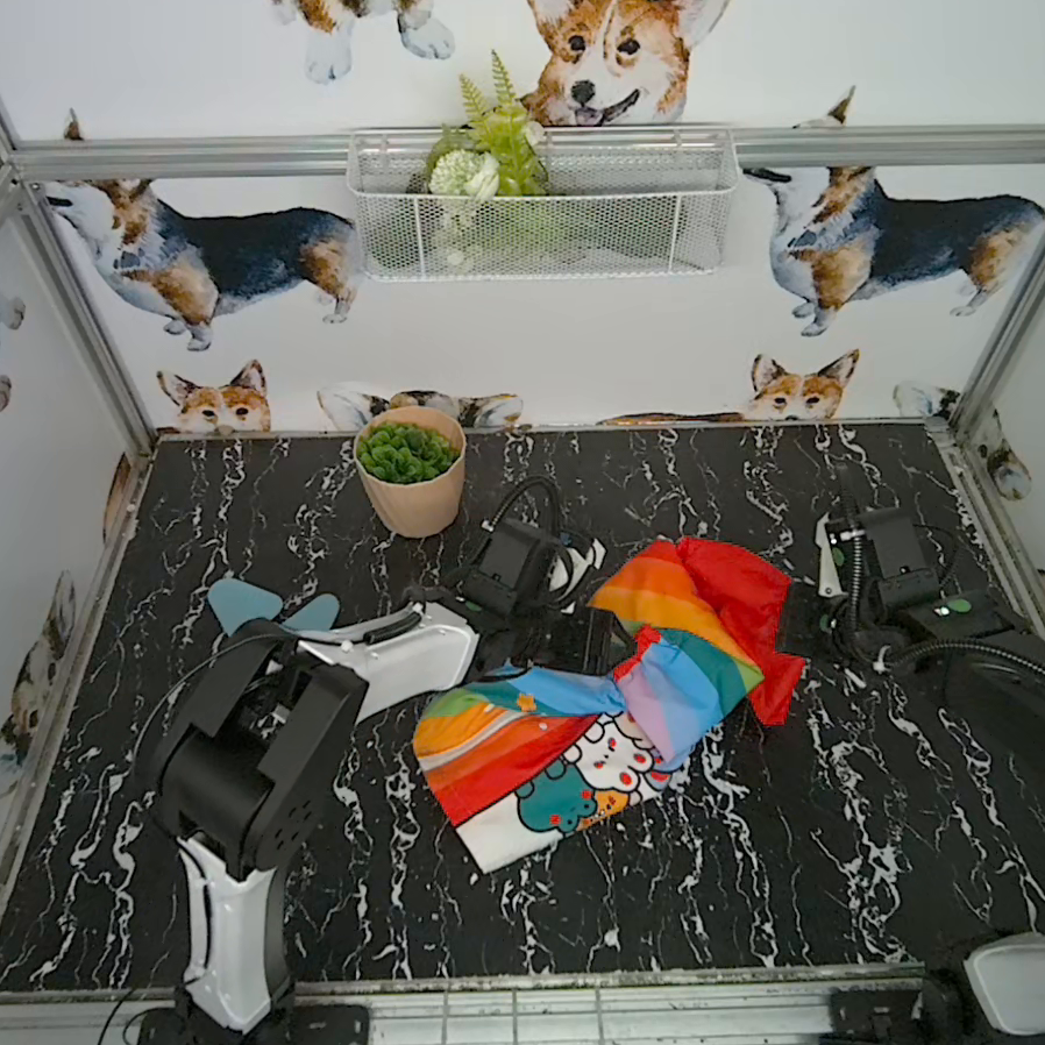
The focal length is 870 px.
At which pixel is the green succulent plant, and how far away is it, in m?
(396, 454), 1.040 m
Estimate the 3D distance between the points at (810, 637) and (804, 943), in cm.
29.2
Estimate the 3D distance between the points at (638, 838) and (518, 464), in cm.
52.7
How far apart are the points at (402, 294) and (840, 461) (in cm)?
63.9
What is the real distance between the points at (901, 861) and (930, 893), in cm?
3.6
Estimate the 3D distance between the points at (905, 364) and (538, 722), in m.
0.735
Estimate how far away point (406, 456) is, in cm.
104.1
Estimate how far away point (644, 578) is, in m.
0.998
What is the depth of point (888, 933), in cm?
81.7
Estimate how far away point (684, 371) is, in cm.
122.7
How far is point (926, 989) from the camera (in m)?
0.689
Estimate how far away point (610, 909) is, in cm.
83.1
